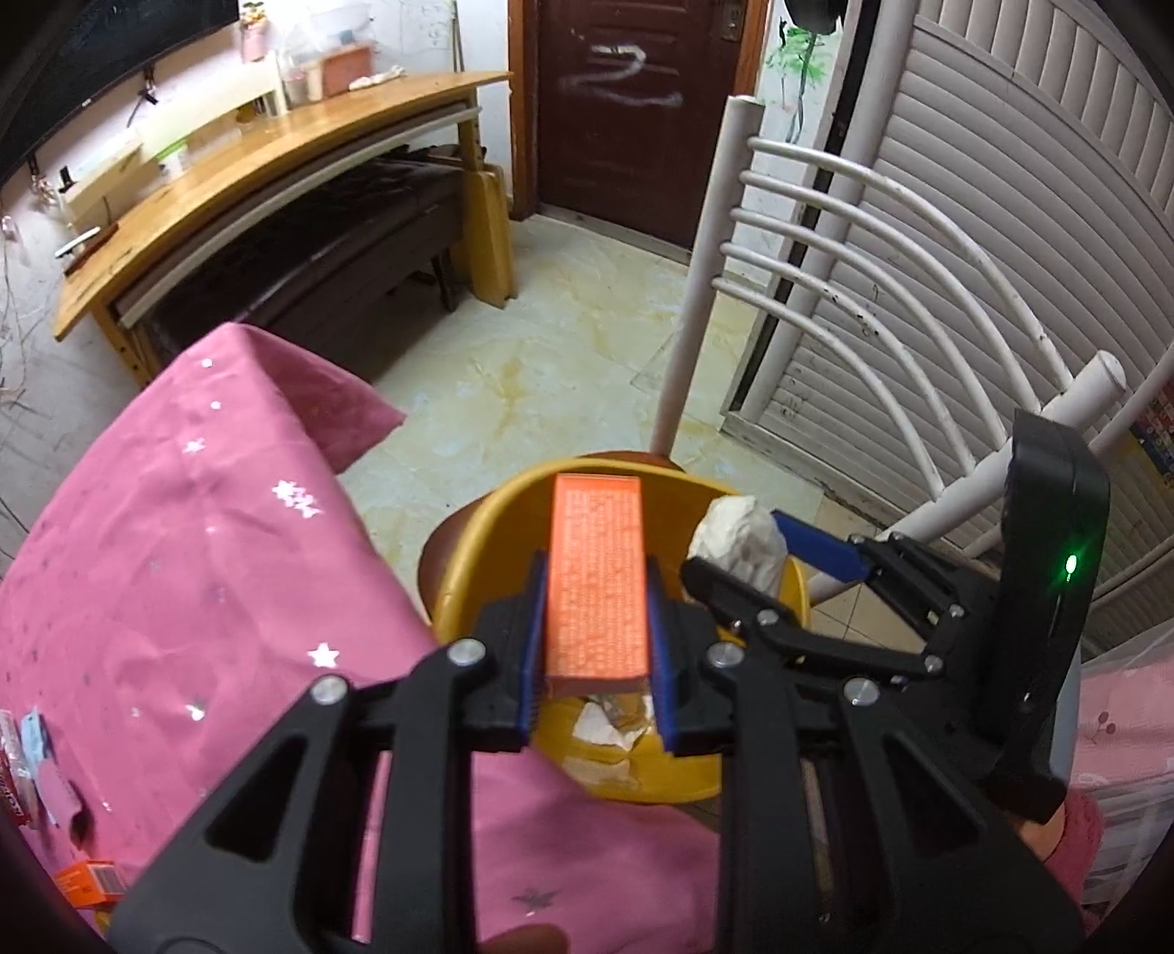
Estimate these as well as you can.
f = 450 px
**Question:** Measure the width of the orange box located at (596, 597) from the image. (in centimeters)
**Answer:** 2.3

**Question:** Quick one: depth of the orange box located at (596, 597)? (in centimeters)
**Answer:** 10.2

